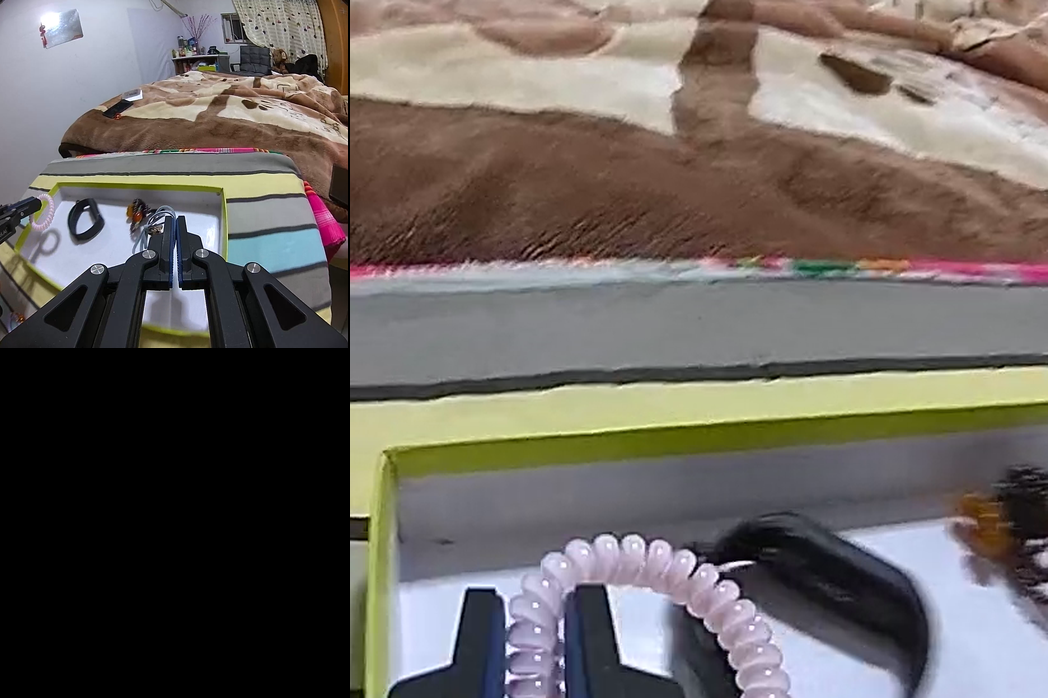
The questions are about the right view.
The spot at pixel (688,349) is further than the spot at pixel (416,383) by how much, in cm? Leave out the unit.
3.6

depth from camera for the spot at pixel (690,94)
Use cm. Leave out the unit.
65.9

Camera-to-spot at pixel (1040,37) range, in cm? Leave out the unit.
105.6

Let me know how far beyond the spot at pixel (905,577) the spot at pixel (1018,15) sits along the viewing direction. Use cm. Leave out the unit.
94.0

Tell me the distance between the spot at pixel (688,349) and the spot at pixel (905,577). Use cm. Leave out the unit.
11.4

